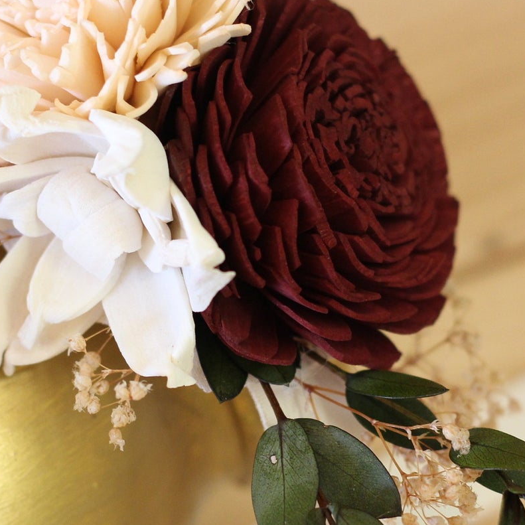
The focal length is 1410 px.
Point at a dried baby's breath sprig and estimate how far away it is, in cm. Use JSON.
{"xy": [105, 385], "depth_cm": 18.5}
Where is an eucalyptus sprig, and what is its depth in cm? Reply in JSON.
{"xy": [362, 484], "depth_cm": 18.0}
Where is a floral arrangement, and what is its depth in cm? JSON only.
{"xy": [194, 215], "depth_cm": 17.1}
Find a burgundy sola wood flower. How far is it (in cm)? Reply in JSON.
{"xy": [312, 184], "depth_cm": 17.8}
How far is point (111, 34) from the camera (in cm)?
17.9
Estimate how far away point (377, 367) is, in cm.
18.9
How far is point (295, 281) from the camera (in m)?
0.178
